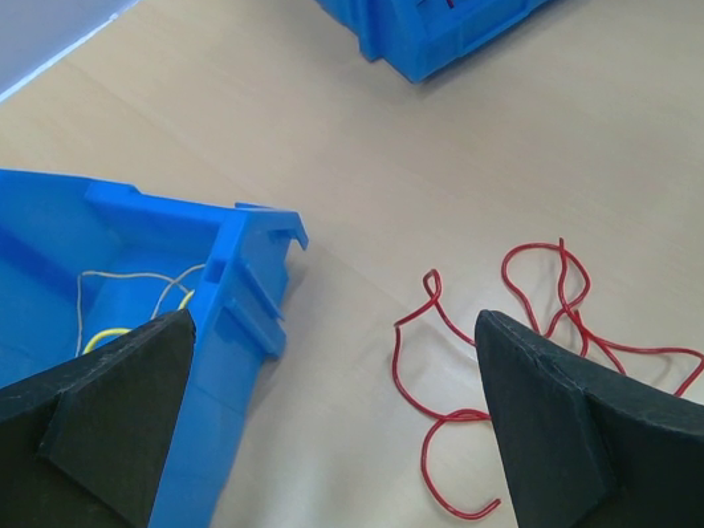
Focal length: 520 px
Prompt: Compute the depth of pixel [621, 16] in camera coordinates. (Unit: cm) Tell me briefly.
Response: Maybe 41.4 cm.

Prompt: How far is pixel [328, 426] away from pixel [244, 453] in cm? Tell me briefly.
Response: Roughly 5.0 cm in a straight line.

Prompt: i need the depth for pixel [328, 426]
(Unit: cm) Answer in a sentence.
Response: It's roughly 29.6 cm from the lens.

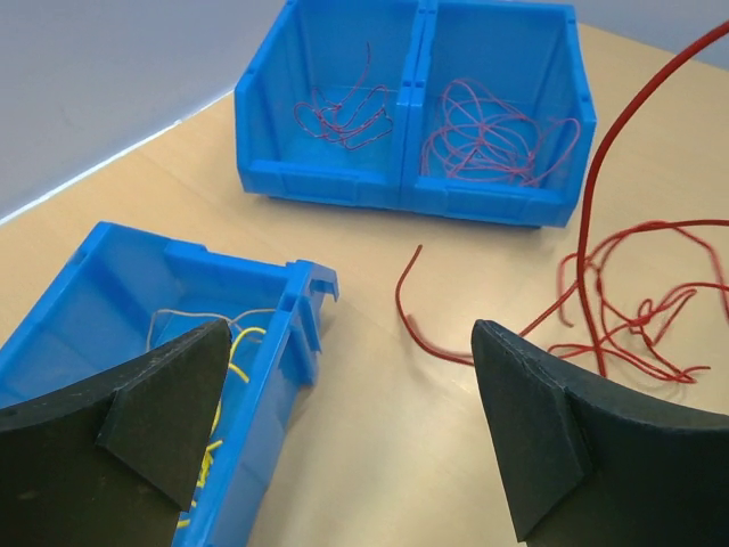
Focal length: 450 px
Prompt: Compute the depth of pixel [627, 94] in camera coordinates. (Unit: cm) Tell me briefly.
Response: Maybe 56.0 cm.

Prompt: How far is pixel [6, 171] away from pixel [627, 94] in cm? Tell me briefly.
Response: Roughly 70.6 cm in a straight line.

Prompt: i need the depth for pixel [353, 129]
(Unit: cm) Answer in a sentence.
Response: It's roughly 51.7 cm from the lens.

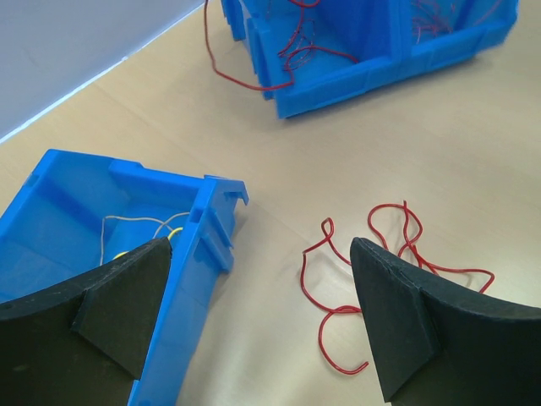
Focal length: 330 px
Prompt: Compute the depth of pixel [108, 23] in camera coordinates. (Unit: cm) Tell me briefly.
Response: Maybe 46.2 cm.

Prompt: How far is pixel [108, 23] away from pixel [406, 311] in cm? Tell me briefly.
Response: Roughly 54.2 cm in a straight line.

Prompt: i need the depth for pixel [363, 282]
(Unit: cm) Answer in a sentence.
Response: It's roughly 13.4 cm from the lens.

